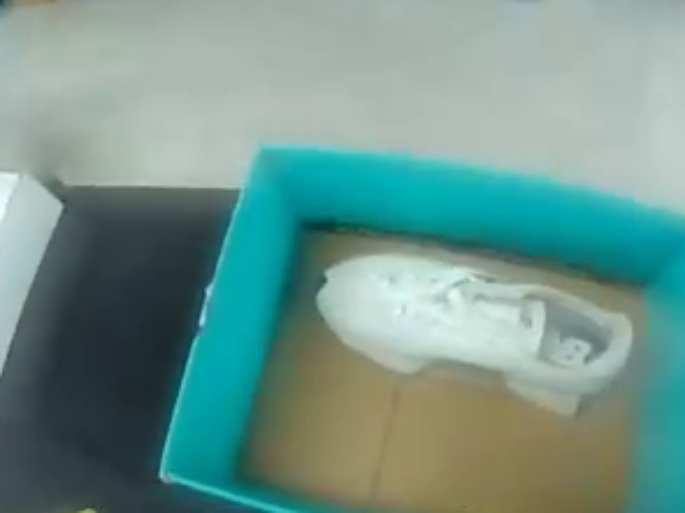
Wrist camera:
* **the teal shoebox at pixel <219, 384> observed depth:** 37.5 centimeters
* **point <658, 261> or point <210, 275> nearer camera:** point <658, 261>
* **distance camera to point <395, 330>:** 41.0 centimeters
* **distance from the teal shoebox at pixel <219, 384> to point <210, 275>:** 19.1 centimeters
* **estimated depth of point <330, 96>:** 166.1 centimeters
